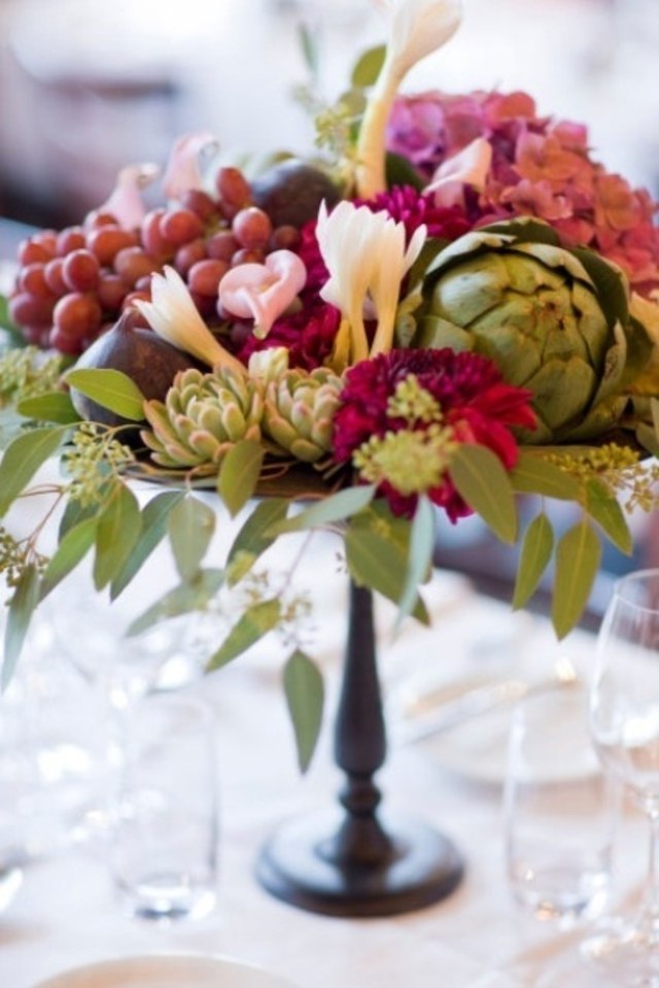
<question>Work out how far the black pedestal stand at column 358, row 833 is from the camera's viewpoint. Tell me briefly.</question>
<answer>About 147 cm.</answer>
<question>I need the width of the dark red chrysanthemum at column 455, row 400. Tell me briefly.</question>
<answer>10 cm</answer>
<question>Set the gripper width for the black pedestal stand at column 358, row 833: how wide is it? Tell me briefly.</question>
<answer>roughly 11 cm</answer>
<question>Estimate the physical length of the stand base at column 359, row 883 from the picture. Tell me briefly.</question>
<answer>13 cm end to end.</answer>
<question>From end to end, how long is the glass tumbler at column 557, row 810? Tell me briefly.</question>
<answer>close to 15 cm</answer>
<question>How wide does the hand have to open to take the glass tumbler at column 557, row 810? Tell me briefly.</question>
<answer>7 cm or so.</answer>
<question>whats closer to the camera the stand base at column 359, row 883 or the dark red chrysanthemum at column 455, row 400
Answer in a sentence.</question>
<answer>The dark red chrysanthemum is closest.</answer>
